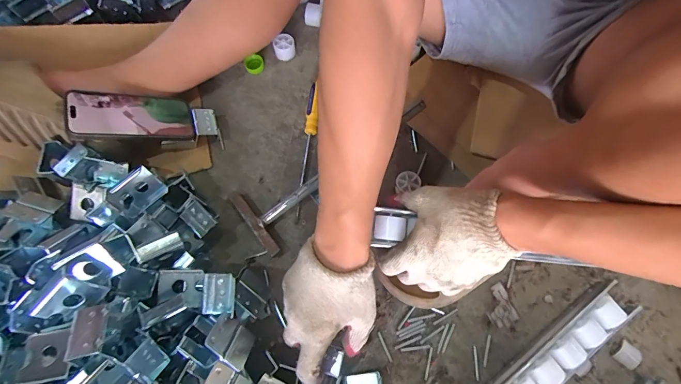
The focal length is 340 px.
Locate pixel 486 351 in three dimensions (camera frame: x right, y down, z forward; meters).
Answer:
(0.183, 0.200, 0.432)

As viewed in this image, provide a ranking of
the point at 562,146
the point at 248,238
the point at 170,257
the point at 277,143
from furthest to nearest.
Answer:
the point at 277,143 > the point at 248,238 > the point at 170,257 > the point at 562,146

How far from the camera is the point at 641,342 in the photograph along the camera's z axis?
0.439m

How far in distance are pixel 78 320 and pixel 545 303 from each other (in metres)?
0.533

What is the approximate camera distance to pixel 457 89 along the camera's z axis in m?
0.539

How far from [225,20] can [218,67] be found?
2.91 inches

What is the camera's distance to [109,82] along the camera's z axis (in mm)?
478

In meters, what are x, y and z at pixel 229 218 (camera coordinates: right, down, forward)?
(-0.158, 0.038, 0.490)

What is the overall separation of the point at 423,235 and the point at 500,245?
6.9 centimetres

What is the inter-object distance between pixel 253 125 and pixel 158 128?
13.4cm

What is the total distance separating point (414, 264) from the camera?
0.349m

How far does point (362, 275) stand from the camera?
1.129ft

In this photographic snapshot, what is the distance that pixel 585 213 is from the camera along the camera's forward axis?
264 millimetres

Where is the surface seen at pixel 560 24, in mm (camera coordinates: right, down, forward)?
(236, -180, 371)

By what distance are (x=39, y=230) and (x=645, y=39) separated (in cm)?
66.4

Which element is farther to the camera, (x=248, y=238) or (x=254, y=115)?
(x=254, y=115)

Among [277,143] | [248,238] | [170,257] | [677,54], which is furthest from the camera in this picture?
[277,143]

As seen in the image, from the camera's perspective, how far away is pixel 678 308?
0.452 meters

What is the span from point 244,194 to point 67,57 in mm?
309

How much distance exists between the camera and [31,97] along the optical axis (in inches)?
16.75

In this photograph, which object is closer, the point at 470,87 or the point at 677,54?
the point at 677,54

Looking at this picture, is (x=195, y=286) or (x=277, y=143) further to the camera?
(x=277, y=143)

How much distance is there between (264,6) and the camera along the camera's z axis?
0.496m
